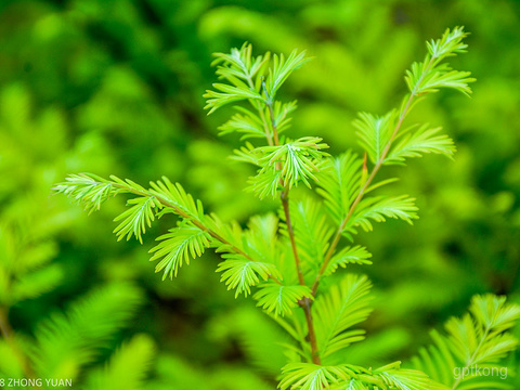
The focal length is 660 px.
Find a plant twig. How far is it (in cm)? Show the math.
Pixel: (293, 242)
Edges: (262, 81), (316, 363)
Size in the image = sqrt((316 - 262)**2 + (363 - 81)**2) = 287 px
Actual size ~ 12.4 cm
Distance from the camera = focal length * actual size / size in the image = 660 * 12.4 / 287 = 28.5 cm
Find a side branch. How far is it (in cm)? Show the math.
Pixel: (362, 192)
Edges: (312, 294), (433, 57)
Size in the image = sqrt((433 - 312)**2 + (294 - 57)**2) = 266 px
Actual size ~ 11.7 cm
Distance from the camera = focal length * actual size / size in the image = 660 * 11.7 / 266 = 29.0 cm
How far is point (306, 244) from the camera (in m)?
0.302
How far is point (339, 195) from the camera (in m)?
0.301
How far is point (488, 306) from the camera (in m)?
0.325
